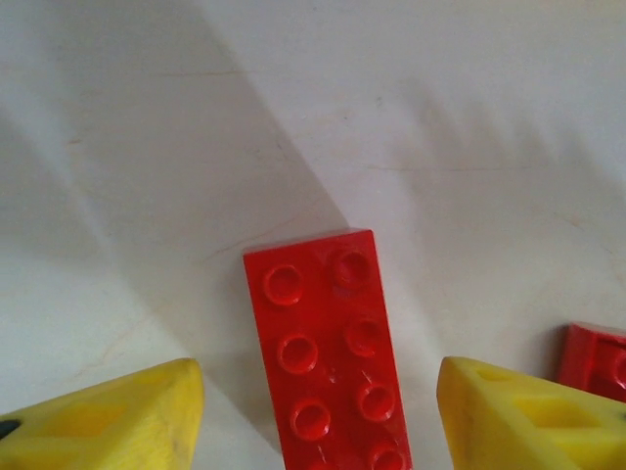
Prompt: Pixel x=553, y=136 is how far from the camera? (in meters) Tell me briefly.
Response: Pixel x=553, y=136 appears at a camera distance of 0.12 meters.

Prompt: Pixel x=295, y=255 is how far from the camera? (in meters) Tell me briefly.
Response: Pixel x=295, y=255 appears at a camera distance of 0.09 meters.

Prompt: Pixel x=142, y=435 is how far from the camera? (in meters) Tell me briefly.
Response: Pixel x=142, y=435 appears at a camera distance of 0.07 meters.

Prompt: Pixel x=55, y=327 is how far from the camera? (in meters) Tell me briefly.
Response: Pixel x=55, y=327 appears at a camera distance of 0.10 meters.

Prompt: Pixel x=565, y=228 is how far from the camera? (in meters) Tell me briefly.
Response: Pixel x=565, y=228 appears at a camera distance of 0.12 meters.

Prompt: Pixel x=248, y=181 is how far from the camera? (in meters) Tell me briefly.
Response: Pixel x=248, y=181 appears at a camera distance of 0.10 meters.

